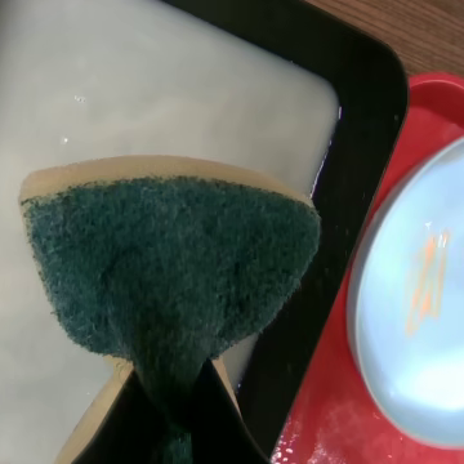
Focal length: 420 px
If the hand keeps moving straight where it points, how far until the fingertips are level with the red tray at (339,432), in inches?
4 inches.
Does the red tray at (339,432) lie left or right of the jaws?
Right.
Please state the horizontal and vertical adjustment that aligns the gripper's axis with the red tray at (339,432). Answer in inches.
Right by 4 inches, then down by 6 inches.
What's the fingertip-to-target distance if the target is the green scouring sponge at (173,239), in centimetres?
4 centimetres.
